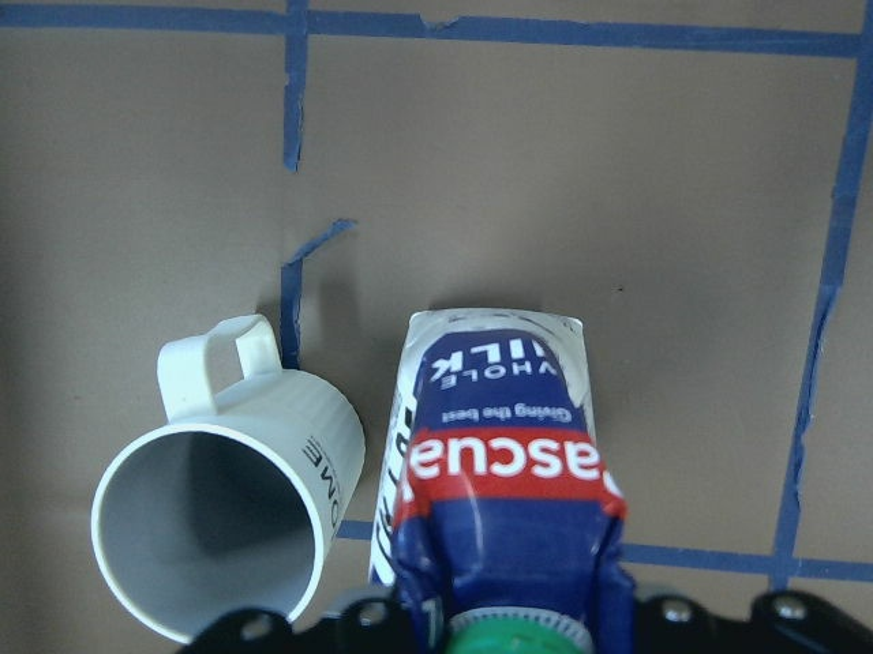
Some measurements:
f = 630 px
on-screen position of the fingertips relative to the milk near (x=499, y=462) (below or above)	below
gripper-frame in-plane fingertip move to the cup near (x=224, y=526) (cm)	10.8 to the left, then 4.5 down
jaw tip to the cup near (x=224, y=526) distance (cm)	16.6
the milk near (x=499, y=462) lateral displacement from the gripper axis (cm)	0.2 to the right
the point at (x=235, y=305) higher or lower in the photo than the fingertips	higher
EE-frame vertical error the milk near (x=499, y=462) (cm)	2.8 up
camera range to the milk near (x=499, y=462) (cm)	14.5
